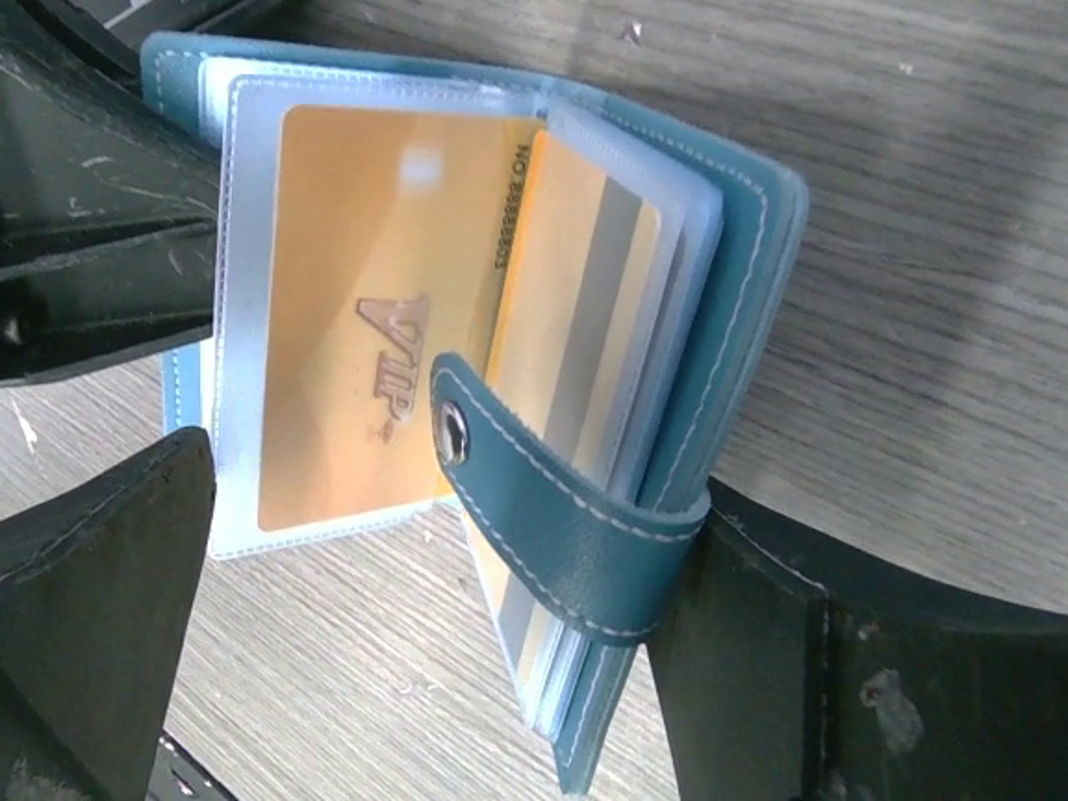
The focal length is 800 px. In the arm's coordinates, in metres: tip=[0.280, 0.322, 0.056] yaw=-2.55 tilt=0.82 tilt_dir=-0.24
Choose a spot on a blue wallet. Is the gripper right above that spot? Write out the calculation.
Blue wallet: pixel (592, 546)
Where the gripper would land: (523, 389)
Error right in the image ≈ 0.047 m
Error up in the image ≈ 0.008 m, after correcting for the viewing angle (in raw pixels, the point is below the landing spot)
Image right, in the arm's axes = (cos(yaw), sin(yaw)) = (cos(-2.55), sin(-2.55)) = (-0.830, -0.558)
Image up, in the arm's axes = (-sin(yaw), cos(yaw)) = (0.558, -0.830)
Move = error right × image right + error up × image up = 0.047 × (-0.830, -0.558) + 0.008 × (0.558, -0.830) = (-0.035, -0.033) m
New position = tip + move = (0.280, 0.322) + (-0.035, -0.033) = (0.245, 0.289) m
Distance to move = √((-0.035)² + (-0.033)²) = 0.048 m
Lined up (within 0.02 m)? 0.048 ≥ 0.02, so no
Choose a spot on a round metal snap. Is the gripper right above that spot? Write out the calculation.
Round metal snap: pixel (451, 419)
Where the gripper would land: (523, 389)
Error right in the image ≈ 0.017 m, after correcting for the viewing angle (in raw pixels, the point is left of the landing spot)
Error up in the image ≈ 0.014 m, after correcting for the viewing angle (in raw pixels, the point is below the landing spot)
Image right, in the arm's axes = (cos(yaw), sin(yaw)) = (cos(-2.55), sin(-2.55)) = (-0.830, -0.558)
Image up, in the arm's axes = (-sin(yaw), cos(yaw)) = (0.558, -0.830)
Move = error right × image right + error up × image up = 0.017 × (-0.830, -0.558) + 0.014 × (0.558, -0.830) = (-0.006, -0.021) m
New position = tip + move = (0.280, 0.322) + (-0.006, -0.021) = (0.274, 0.301) m
Distance to move = √((-0.006)² + (-0.021)²) = 0.022 m
Lined up (within 0.02 m)? 0.022 ≥ 0.02, so no
